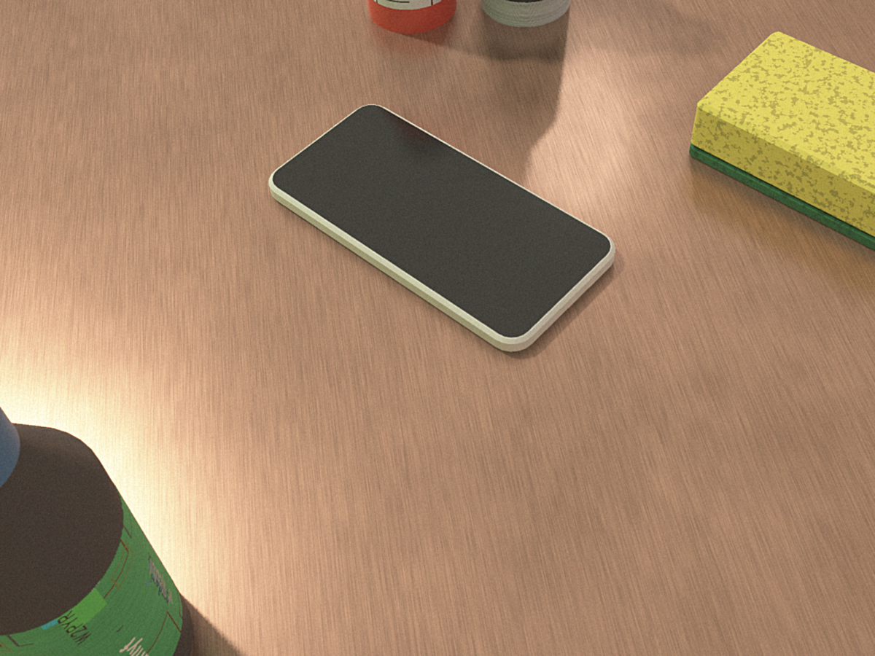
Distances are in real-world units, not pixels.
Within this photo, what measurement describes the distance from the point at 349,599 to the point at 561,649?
0.242ft

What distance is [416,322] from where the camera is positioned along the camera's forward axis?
43.8cm

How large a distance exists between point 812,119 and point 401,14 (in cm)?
21.3

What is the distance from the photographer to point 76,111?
1.745 ft

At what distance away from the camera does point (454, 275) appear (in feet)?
1.449

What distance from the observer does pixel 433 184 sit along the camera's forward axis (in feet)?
1.559

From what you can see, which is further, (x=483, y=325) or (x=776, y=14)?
(x=776, y=14)

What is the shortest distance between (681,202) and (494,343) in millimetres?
115

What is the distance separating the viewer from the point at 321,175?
0.482 meters

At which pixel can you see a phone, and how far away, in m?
[444, 225], 0.459 m

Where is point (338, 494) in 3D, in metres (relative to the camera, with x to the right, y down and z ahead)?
(-0.036, 0.061, 0.392)

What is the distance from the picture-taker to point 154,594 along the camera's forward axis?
1.054ft

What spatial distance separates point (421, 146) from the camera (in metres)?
0.490

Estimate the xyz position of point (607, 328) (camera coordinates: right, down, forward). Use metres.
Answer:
(0.069, 0.000, 0.431)

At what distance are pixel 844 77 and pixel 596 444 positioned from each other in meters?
0.207

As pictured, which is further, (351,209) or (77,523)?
(351,209)

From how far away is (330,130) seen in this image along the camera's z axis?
1.642 feet

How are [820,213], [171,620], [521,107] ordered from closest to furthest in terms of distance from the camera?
[171,620]
[820,213]
[521,107]
